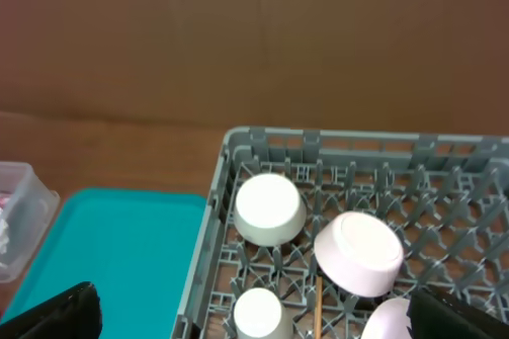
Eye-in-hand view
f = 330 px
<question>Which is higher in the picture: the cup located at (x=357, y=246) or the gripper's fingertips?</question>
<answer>The cup located at (x=357, y=246)</answer>
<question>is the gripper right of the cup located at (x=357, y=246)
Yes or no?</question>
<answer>No</answer>
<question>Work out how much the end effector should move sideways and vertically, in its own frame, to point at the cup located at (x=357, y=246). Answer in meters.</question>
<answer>0.127 right and 0.175 down</answer>
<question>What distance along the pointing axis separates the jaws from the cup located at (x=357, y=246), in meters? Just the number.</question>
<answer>0.270</answer>
